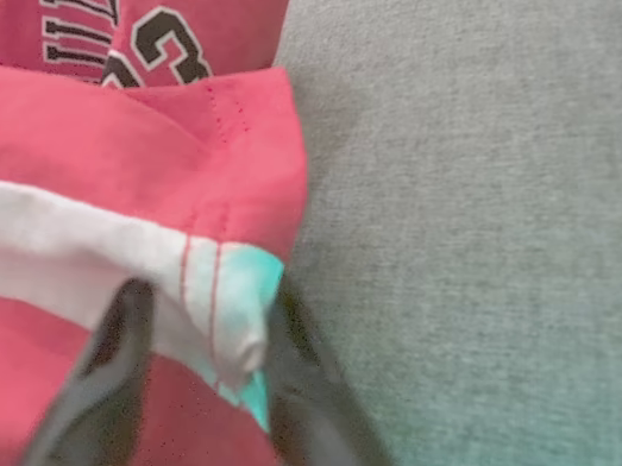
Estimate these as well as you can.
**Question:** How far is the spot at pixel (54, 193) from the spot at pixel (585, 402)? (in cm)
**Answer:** It comes to 10.0 centimeters.

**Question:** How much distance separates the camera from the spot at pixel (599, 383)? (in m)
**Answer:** Approximately 0.107 meters.

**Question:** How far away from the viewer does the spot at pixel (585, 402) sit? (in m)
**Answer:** The spot at pixel (585, 402) sits about 0.106 meters away.

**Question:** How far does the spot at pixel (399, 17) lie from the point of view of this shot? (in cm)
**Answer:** 20.2 centimeters.

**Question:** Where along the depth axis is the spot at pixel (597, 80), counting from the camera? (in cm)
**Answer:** Approximately 15.4 centimeters.

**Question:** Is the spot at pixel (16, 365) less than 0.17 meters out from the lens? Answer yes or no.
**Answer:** Yes.

